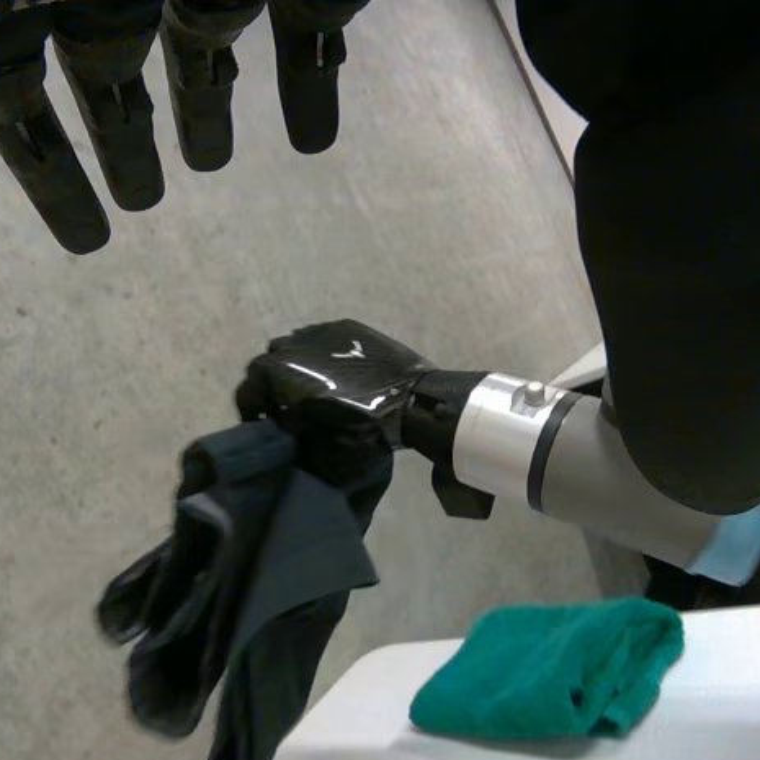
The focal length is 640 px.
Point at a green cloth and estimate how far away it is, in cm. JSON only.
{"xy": [548, 669], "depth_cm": 55.9}
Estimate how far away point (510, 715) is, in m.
0.567
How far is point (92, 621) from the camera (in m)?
0.669
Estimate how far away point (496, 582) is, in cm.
124.0
